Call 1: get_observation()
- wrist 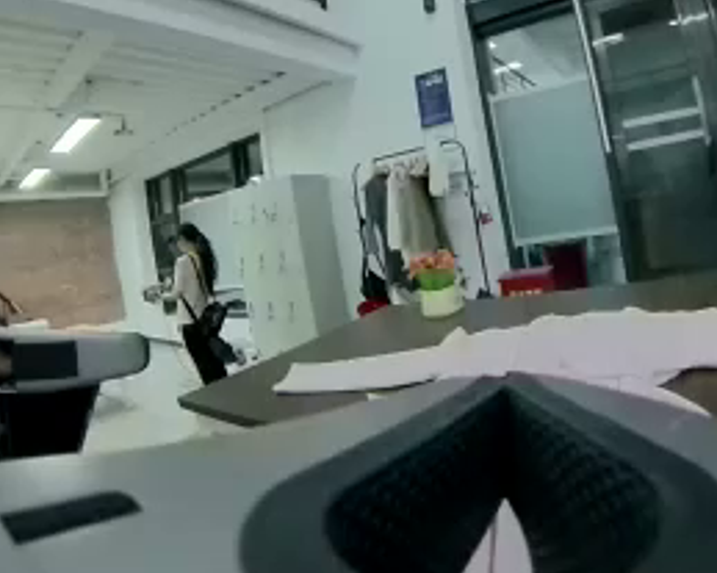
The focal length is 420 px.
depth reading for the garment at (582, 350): 68 centimeters
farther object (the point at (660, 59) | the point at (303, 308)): The point at (303, 308)
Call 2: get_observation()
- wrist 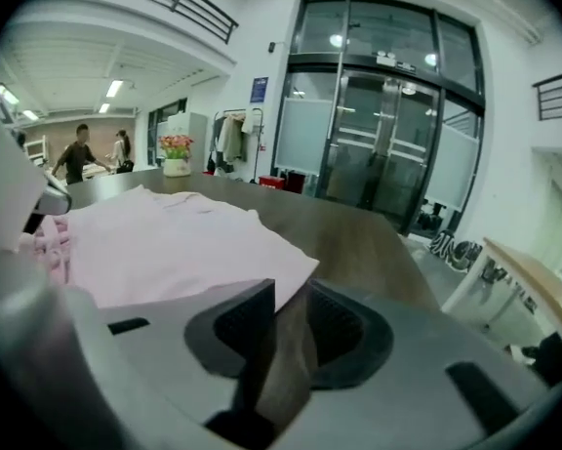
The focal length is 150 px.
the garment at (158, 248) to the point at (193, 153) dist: 325 centimeters
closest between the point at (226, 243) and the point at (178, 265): The point at (178, 265)
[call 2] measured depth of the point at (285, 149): 243 centimeters
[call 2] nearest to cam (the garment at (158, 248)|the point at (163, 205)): The garment at (158, 248)
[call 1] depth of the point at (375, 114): 340 centimeters
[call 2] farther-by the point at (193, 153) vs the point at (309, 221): 224 centimeters
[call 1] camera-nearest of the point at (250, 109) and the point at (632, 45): The point at (632, 45)
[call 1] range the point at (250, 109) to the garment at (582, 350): 458 centimeters
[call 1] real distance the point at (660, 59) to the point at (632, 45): 24 centimeters
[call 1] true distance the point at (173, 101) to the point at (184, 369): 309 centimeters
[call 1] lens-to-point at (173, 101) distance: 429 centimeters
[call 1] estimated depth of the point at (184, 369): 541 centimeters
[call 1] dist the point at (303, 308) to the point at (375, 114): 178 centimeters
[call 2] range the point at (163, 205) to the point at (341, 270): 37 centimeters
